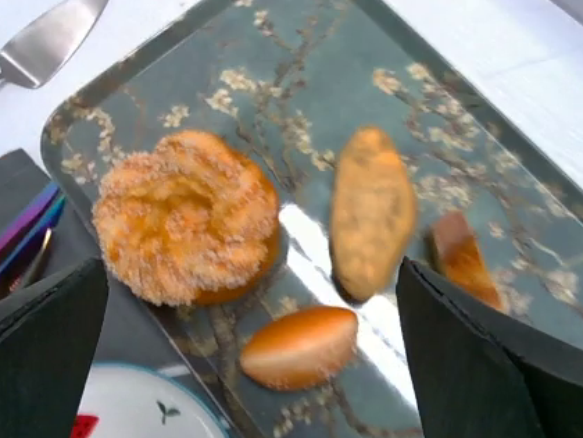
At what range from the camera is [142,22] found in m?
0.48

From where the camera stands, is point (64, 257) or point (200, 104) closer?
point (64, 257)

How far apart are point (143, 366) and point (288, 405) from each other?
4.31 inches

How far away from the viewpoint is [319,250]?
41.7 centimetres

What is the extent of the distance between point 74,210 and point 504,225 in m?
0.34

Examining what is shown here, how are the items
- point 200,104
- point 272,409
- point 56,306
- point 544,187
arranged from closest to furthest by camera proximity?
point 56,306 < point 272,409 < point 544,187 < point 200,104

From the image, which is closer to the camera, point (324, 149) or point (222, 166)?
point (222, 166)

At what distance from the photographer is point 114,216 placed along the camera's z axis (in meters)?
0.35

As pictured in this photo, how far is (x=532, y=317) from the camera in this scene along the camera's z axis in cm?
39.8

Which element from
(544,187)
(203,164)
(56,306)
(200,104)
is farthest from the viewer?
(200,104)

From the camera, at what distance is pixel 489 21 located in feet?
1.53

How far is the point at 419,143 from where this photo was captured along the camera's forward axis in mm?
436

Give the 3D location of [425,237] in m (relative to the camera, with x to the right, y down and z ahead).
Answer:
(0.101, 0.014, 0.415)

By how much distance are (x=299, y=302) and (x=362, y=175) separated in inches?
4.12

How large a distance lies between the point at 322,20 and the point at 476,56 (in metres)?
0.13

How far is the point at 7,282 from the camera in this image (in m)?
0.42

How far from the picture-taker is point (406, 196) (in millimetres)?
386

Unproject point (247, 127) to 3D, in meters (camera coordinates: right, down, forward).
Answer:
(-0.036, -0.075, 0.448)

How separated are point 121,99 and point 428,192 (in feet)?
0.88

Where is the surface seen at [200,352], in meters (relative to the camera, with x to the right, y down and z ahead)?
(-0.068, 0.099, 0.405)

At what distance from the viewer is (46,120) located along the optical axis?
0.46 m

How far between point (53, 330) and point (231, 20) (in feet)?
1.36

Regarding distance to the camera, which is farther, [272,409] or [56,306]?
[272,409]
